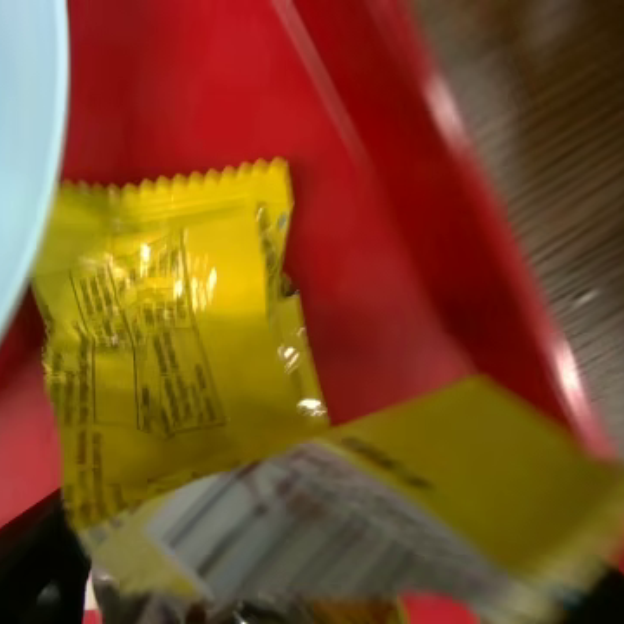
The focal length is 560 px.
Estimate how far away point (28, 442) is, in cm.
11.1
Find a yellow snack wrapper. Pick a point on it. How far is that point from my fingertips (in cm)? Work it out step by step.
Where the fingertips would meet: at (280, 512), depth ≈ 9.5 cm
Yellow snack wrapper: at (184, 390), depth ≈ 9.0 cm
Forward = object depth − fingertip depth = 9.0 − 9.5 = -0.5 cm
Right of the fingertips ≈ -1.5 cm
Down from the fingertips ≈ -2.1 cm
Total distance = √(forward² + right² + down²) = √((-0.5)² + (-1.5)² + (-2.1)²) = 2.6 cm
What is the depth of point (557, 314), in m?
0.133
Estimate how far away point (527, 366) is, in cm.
11.9
